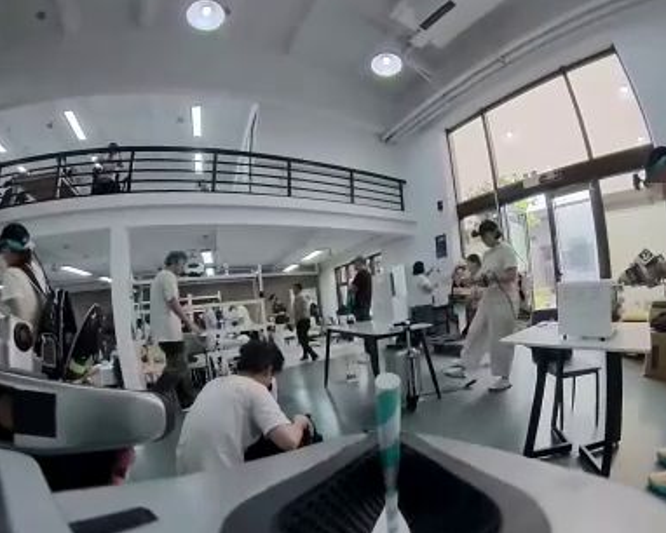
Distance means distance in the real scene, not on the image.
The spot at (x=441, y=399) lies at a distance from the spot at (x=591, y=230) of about 2.74 m.
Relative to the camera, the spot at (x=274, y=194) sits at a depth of 4.04 m.
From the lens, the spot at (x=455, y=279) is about 3.59 m away.
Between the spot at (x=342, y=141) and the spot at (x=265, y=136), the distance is 1.27 m.
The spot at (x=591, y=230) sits 2.22 m from the camera.
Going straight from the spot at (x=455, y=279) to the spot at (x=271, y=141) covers 3.60 m.
